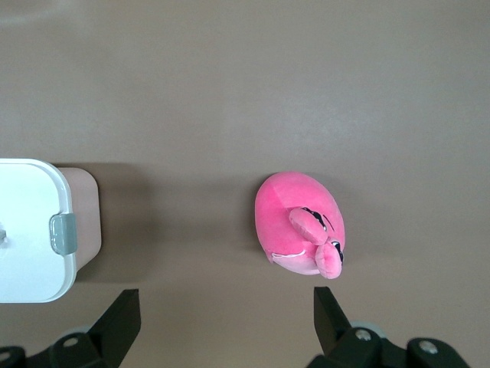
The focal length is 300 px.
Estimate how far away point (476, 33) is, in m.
0.539
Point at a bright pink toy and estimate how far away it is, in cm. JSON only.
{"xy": [298, 218], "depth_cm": 40.8}
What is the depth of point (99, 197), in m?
0.613
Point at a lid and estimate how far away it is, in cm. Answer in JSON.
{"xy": [38, 230], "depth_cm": 46.1}
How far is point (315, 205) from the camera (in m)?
0.464
